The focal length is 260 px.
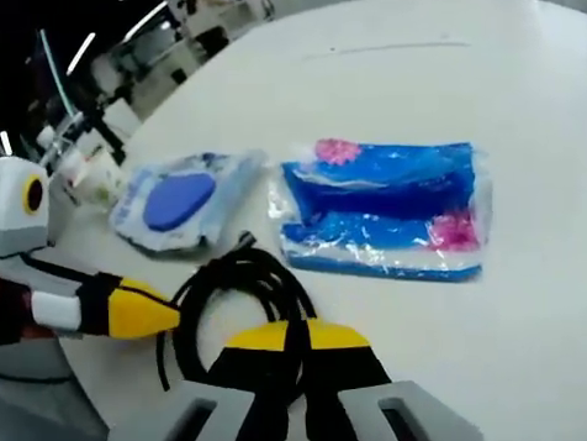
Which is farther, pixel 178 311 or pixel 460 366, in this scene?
pixel 178 311

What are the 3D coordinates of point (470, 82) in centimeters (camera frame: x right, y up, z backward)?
(19.5, 14.7, -20.8)

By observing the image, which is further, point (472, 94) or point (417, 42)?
point (417, 42)

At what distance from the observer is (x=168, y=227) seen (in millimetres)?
236

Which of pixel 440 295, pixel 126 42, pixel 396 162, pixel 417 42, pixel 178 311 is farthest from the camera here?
pixel 126 42

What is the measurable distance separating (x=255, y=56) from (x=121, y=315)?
61.9cm

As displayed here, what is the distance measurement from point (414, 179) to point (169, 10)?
4746 millimetres

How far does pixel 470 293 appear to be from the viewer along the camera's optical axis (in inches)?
4.53

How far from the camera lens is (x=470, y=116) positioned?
18.3 cm

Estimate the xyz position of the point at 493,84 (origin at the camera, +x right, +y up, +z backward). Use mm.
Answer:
(219, 142, -192)

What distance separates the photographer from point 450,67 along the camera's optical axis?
23.6 cm

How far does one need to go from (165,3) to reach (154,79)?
4.618ft

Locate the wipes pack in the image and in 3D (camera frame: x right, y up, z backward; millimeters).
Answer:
(183,203), at (-110, 16, -244)

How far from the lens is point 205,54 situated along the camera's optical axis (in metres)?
3.158

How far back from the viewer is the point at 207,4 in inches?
89.33

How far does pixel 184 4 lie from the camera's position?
226.9 centimetres

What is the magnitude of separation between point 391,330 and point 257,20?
317.8 centimetres

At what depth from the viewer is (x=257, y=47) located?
0.604 meters
